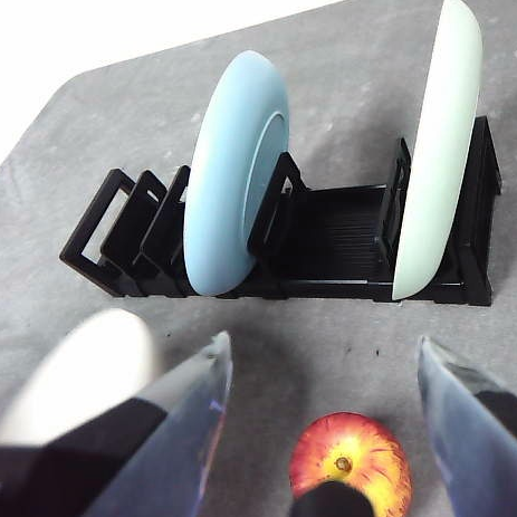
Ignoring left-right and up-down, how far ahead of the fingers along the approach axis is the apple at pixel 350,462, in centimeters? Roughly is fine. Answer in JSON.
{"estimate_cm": 11}
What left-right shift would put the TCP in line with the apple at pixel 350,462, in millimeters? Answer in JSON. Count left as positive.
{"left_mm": -15}
